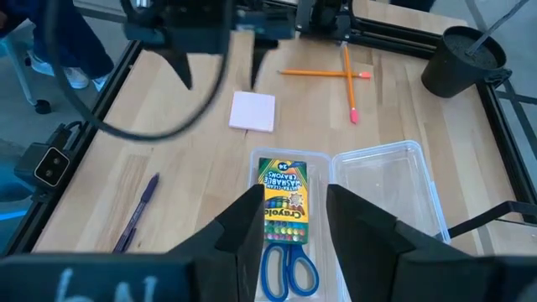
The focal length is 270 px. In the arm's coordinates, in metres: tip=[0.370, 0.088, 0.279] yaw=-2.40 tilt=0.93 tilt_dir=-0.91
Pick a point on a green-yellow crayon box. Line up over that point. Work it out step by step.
Green-yellow crayon box: at (285, 202)
Spot straight below the gripper: (250, 281)
Offset right in the image ≈ 0.041 m
Offset up in the image ≈ 0.093 m
Image right, in the arm's axes = (cos(yaw), sin(yaw)) = (cos(-2.40), sin(-2.40)) = (-0.737, -0.675)
Image up, in the arm's axes = (-sin(yaw), cos(yaw)) = (0.675, -0.737)
Move = offset right × image right + offset up × image up = 0.041 × (-0.737, -0.675) + 0.093 × (0.675, -0.737) = (0.033, -0.096) m
Goal = tip + move = (0.370, 0.088) + (0.033, -0.096) = (0.403, -0.008) m
Distance to move = √(0.033² + (-0.096)²) = 0.102 m
Lined up to begin with (within 0.02 m)? 0.102 ≥ 0.02, so no
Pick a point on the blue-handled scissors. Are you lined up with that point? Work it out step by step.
Blue-handled scissors: at (289, 268)
Spot straight below the gripper: (250, 281)
Offset right in the image ≈ 0.050 m
Offset up in the image ≈ 0.016 m
Image right, in the arm's axes = (cos(yaw), sin(yaw)) = (cos(-2.40), sin(-2.40)) = (-0.737, -0.675)
Image up, in the arm's axes = (-sin(yaw), cos(yaw)) = (0.675, -0.737)
Move = offset right × image right + offset up × image up = 0.050 × (-0.737, -0.675) + 0.016 × (0.675, -0.737) = (-0.026, -0.046) m
Goal = tip + move = (0.370, 0.088) + (-0.026, -0.046) = (0.344, 0.042) m
Distance to move = √((-0.026)² + (-0.046)²) = 0.053 m
Lined up (within 0.02 m)? 0.053 ≥ 0.02, so no
